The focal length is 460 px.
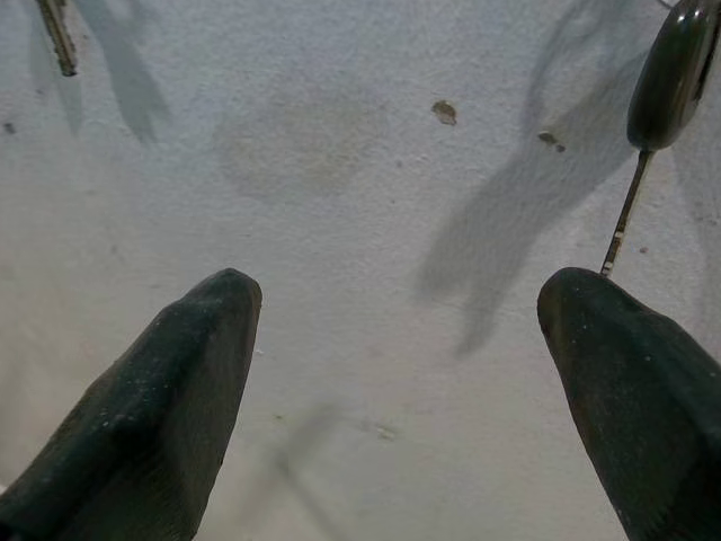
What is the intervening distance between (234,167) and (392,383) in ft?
0.394

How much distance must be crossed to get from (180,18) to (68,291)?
0.682ft

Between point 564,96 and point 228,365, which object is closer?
point 228,365

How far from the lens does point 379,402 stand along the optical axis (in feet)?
0.736

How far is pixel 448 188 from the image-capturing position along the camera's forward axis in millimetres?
155

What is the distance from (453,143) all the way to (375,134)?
2.7cm

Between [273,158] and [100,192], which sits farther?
[100,192]

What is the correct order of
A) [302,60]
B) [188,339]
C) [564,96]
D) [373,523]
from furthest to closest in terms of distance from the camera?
[373,523] > [302,60] > [564,96] > [188,339]

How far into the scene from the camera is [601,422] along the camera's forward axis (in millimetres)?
77

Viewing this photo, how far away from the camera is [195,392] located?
0.064 metres

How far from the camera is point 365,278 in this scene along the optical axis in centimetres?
18.8

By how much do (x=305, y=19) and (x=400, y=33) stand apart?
32mm

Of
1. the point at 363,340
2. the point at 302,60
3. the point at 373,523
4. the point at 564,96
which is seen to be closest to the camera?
the point at 564,96

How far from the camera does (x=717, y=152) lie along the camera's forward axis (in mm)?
116

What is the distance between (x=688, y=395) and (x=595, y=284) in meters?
0.031

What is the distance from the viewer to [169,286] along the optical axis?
0.242 metres

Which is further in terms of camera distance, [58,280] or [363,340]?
[58,280]

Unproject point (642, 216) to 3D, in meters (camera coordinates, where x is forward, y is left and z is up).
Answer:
(0.132, -0.082, 0.014)

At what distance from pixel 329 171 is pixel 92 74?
0.365 feet

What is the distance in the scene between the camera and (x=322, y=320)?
21.0 cm

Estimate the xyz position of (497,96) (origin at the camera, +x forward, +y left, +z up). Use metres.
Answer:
(0.134, -0.040, 0.050)

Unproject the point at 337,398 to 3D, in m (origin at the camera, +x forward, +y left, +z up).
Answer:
(0.236, 0.013, -0.070)

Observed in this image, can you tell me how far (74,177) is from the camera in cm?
22.7
